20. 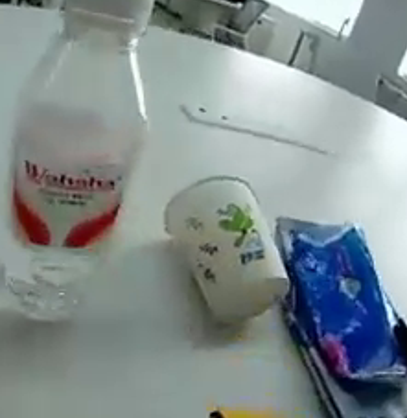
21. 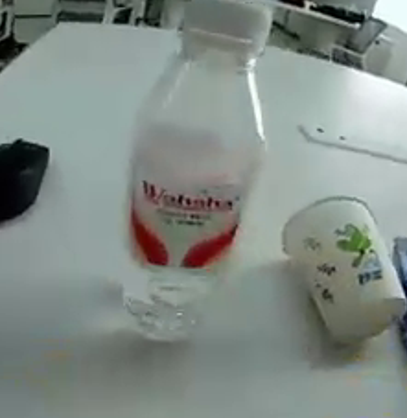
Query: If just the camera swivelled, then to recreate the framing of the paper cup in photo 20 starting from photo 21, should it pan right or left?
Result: right
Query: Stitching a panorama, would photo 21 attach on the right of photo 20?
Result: no
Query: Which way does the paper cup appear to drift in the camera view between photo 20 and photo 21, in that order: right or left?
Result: right
